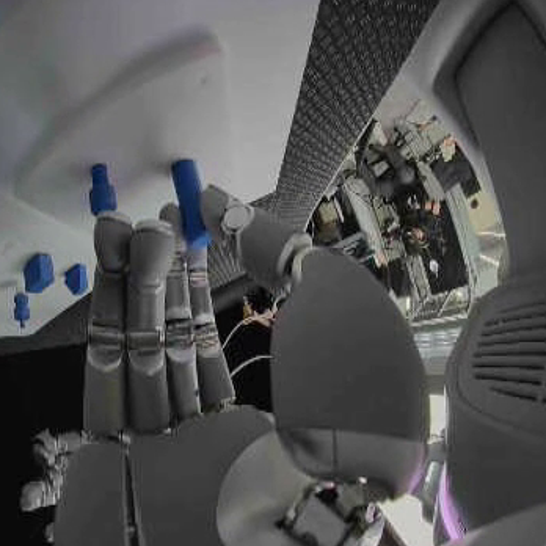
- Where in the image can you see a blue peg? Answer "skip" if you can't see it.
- (189, 200)
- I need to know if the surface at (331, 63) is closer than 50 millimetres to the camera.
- no
